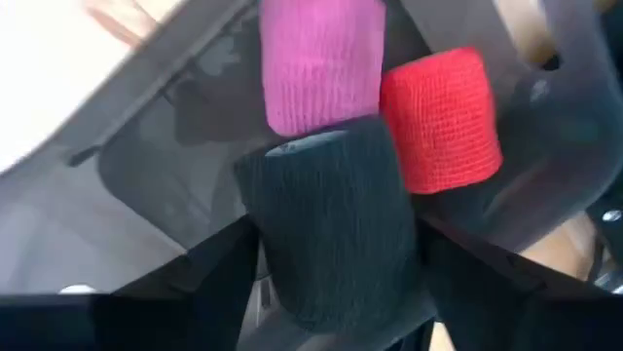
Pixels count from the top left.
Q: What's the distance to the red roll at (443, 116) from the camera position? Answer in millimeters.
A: Close to 108 mm.
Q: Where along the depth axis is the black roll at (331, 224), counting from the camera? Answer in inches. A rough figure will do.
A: The depth is 3 in.
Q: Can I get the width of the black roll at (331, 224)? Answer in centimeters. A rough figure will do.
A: That'd be about 5 cm.
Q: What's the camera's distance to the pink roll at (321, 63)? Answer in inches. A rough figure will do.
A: About 4 in from the camera.
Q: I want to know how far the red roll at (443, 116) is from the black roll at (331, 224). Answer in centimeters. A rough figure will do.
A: Straight line: 6 cm.
